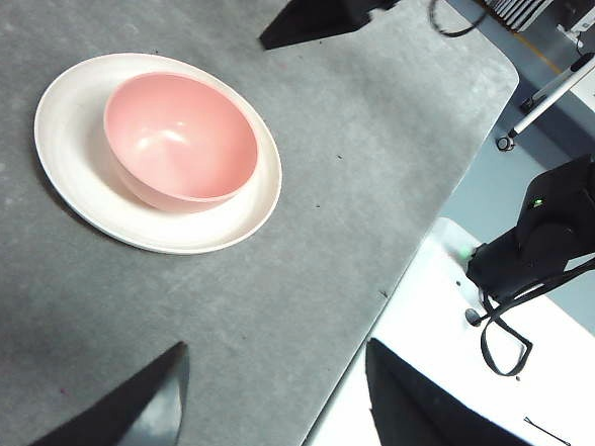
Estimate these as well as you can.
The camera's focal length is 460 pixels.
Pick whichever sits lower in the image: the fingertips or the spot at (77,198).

the fingertips

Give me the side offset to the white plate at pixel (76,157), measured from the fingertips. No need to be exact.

16 centimeters left

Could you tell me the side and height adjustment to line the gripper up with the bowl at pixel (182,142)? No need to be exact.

9 centimeters left / 1 centimeter up

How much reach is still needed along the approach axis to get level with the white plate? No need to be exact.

26 centimeters

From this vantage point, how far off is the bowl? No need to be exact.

41 centimeters

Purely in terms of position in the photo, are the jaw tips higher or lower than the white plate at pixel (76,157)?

lower

